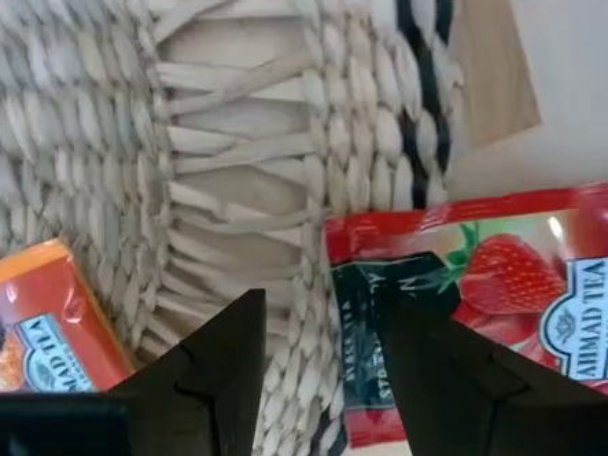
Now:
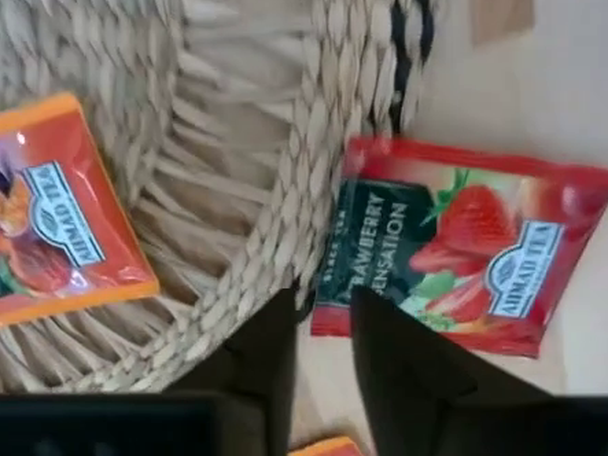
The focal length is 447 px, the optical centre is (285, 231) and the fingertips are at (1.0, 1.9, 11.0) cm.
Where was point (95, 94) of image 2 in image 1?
[85, 235]
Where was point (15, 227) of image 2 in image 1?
[9, 383]
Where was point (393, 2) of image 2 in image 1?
[400, 113]
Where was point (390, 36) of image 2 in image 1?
[401, 148]
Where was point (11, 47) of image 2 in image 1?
out of view
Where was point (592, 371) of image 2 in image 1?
out of view
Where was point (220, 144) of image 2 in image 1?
[225, 276]
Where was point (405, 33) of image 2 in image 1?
[418, 143]
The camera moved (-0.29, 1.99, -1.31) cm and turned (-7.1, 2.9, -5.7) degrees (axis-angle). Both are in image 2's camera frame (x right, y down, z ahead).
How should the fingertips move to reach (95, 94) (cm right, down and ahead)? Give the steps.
Same point in image 1: (85, 235)
Lens distortion: small
Without the rotation = (85, 235) rotated by (7.1, -2.9, 5.7) degrees = (59, 157)
Parallax in y = 157 - 94 = 63 px
Pixels from centre = 157 - 231 = -74 px
Depth = (focal length × move down - pixels from centre × move ahead) / parallax = (447 × 1.99 - (-74) × (-1.31)) / 63 = (889.53 - 96.94) / 63 = 792.59 / 63 = 12.6 cm
Right of the camera = (x - centre x) × depth / focal length = (95 - 285) × 12.6 / 447 = -5.4 cm
Down from the camera = (y - centre y) × depth / focal length = (94 - 231) × 12.6 / 447 = -3.9 cm
Offset = (right, down, depth) - fingertips = (-5.4, -3.9, 12.6) - (1.0, 1.9, 11.0) = (-6.4, -5.8, 1.6) cm
Would closing now pinch that exact spot? no
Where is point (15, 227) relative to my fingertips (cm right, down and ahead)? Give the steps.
Same point in image 1: (9, 383)
Lens distortion: small
Without the rotation = (9, 383) rotated by (7.1, -2.9, 5.7) degrees = (-25, 299)
Parallax in y = 299 - 227 = 72 px
Pixels from centre = 299 - 231 = 68 px
Depth = (focal length × move down - pixels from centre × move ahead) / parallax = (447 × 1.99 - 68 × (-1.31)) / 72 = (889.53 - (-89.08)) / 72 = 978.61 / 72 = 13.6 cm
Right of the camera = (x - centre x) × depth / focal length = (15 - 285) × 13.6 / 447 = -8.2 cm
Down from the camera = (y - centre y) × depth / focal length = (227 - 231) × 13.6 / 447 = -0.1 cm
Offset = (right, down, depth) - fingertips = (-8.2, -0.1, 13.6) - (1.0, 1.9, 11.0) = (-9.2, -2.0, 2.6) cm
Would closing now pinch that exact spot? no
